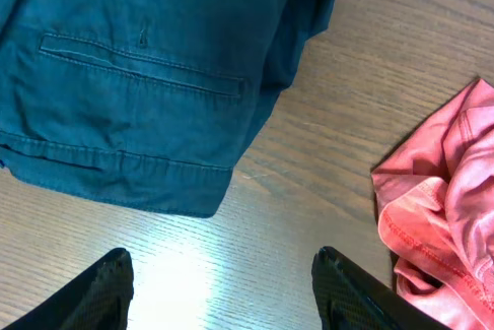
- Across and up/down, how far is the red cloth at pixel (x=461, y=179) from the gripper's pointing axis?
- Aligning the claw with the red cloth at pixel (x=461, y=179) in gripper coordinates takes 18.9 cm right and 6.4 cm down.
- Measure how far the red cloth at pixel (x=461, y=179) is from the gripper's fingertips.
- Measured from the fingertips, the red cloth at pixel (x=461, y=179) is 25.0 cm away.
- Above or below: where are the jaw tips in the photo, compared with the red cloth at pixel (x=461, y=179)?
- The jaw tips appear below the red cloth at pixel (x=461, y=179) in the photo.
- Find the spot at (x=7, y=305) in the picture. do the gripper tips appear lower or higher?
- In the picture, the gripper tips appear higher than the spot at (x=7, y=305).
